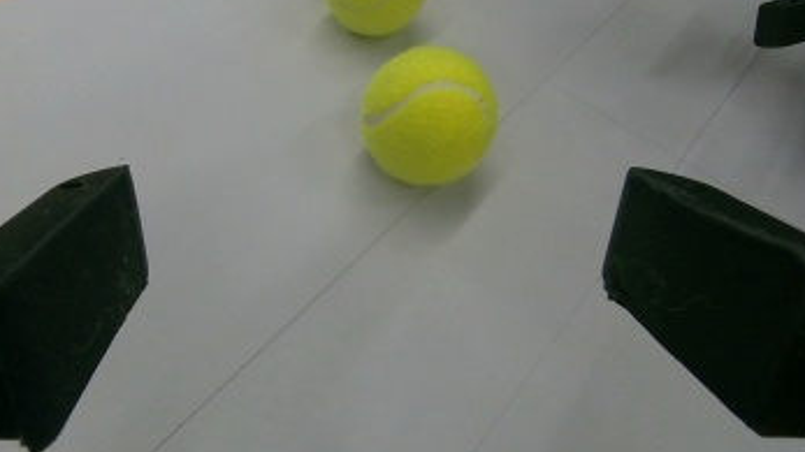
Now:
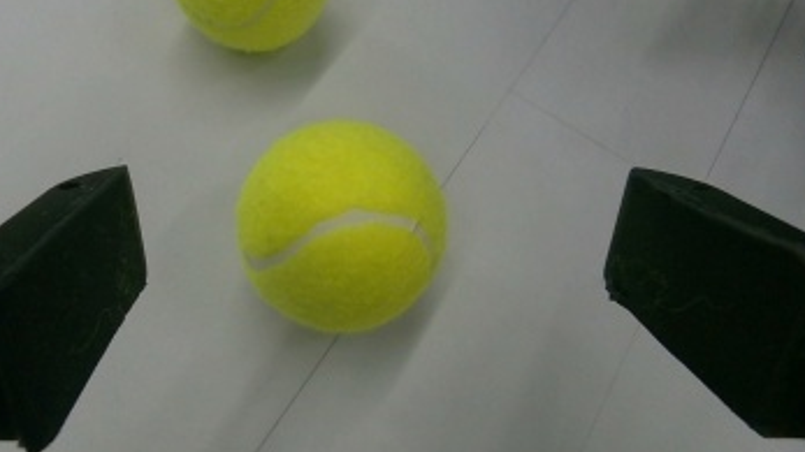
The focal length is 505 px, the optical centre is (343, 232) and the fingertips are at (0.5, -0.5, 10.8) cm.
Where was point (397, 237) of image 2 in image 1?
[468, 101]
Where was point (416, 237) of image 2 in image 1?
[479, 106]
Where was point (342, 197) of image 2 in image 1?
[436, 71]
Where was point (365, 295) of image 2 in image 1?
[445, 135]
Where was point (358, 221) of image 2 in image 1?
[444, 86]
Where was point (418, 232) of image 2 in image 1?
[481, 104]
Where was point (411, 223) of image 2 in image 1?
[477, 96]
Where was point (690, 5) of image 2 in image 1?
[682, 45]
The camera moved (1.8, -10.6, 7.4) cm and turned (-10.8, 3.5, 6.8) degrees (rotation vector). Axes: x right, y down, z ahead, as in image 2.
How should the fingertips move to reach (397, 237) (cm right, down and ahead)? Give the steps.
Same point in image 1: (468, 101)
Lens distortion: small
Corrected for the turn = (468, 101) rotated by (10.8, -3.5, -6.8) degrees = (420, -18)
Shift in y = -18 − 237 = -255 px
Pixels from centre = -18 − 232 = -250 px
Depth = (focal length × move down − pixels from centre × move ahead) / shift = (505 × (-10.6) − (-250) × 7.4) / (-255) = (-5353 − (-1850)) / (-255) = -3503 / (-255) = 13.7 cm
Right of the camera = (x − centre x) × depth / focal length = (397 − 343) × 13.7 / 505 = 1.5 cm
Down from the camera = (y − centre y) × depth / focal length = (237 − 232) × 13.7 / 505 = 0.1 cm
Offset = (right, down, depth) − fingertips = (1.5, 0.1, 13.7) − (0.5, -0.5, 10.8) = (1.0, 0.6, 2.9) cm
Between the fingers? no
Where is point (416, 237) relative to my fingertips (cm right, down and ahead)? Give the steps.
Same point in image 1: (479, 106)
Lens distortion: small
Corrected for the turn = (479, 106) rotated by (10.8, -3.5, -6.8) degrees = (432, -13)
Shift in y = -13 − 237 = -250 px
Pixels from centre = -13 − 232 = -245 px
Depth = (focal length × move down − pixels from centre × move ahead) / shift = (505 × (-10.6) − (-245) × 7.4) / (-250) = (-5353 − (-1813)) / (-250) = -3540 / (-250) = 14.2 cm
Right of the camera = (x − centre x) × depth / focal length = (416 − 343) × 14.2 / 505 = 2.1 cm
Down from the camera = (y − centre y) × depth / focal length = (237 − 232) × 14.2 / 505 = 0.1 cm
Offset = (right, down, depth) − fingertips = (2.1, 0.1, 14.2) − (0.5, -0.5, 10.8) = (1.6, 0.6, 3.4) cm
Between the fingers? no
